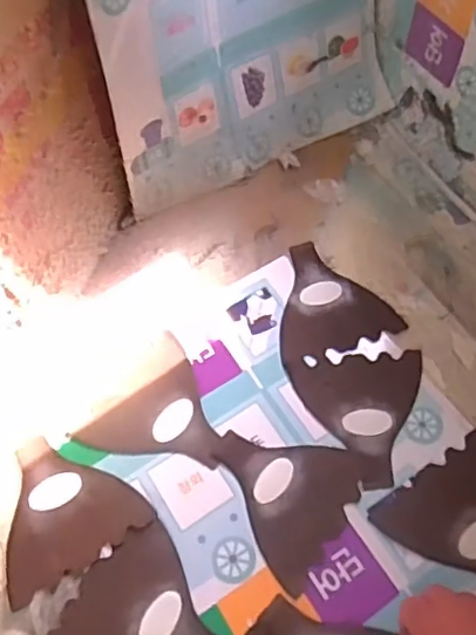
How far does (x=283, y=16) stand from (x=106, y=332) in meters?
0.404

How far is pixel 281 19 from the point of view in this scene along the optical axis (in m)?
0.724

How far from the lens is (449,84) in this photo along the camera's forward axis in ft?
2.448

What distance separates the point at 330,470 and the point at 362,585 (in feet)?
0.341

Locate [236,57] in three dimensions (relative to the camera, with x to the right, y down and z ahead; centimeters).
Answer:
(-0.2, -29.3, 72.3)

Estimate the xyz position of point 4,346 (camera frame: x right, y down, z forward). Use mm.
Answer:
(-227, 27, 639)

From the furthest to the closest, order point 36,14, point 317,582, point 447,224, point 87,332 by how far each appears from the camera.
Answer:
point 447,224
point 87,332
point 317,582
point 36,14

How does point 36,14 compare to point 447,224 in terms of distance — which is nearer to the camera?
point 36,14

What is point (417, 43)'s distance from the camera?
754 millimetres

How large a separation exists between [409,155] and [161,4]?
0.364 m

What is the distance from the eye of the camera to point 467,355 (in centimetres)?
69.4

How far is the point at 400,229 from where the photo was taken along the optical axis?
76.5cm

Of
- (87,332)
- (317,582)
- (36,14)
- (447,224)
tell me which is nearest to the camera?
(36,14)

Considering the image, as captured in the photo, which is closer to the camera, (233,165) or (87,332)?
(87,332)

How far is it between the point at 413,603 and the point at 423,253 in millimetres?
374

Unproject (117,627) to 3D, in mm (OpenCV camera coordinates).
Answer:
(-104, 267, 581)

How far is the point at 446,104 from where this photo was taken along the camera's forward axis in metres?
0.764

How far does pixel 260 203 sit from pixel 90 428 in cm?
33.4

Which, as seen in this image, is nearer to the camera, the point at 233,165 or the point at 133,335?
the point at 133,335

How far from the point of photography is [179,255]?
30.08 inches

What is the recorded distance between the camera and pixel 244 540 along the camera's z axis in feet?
2.004

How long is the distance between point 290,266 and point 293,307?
0.054 meters

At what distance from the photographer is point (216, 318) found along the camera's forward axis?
2.348 feet
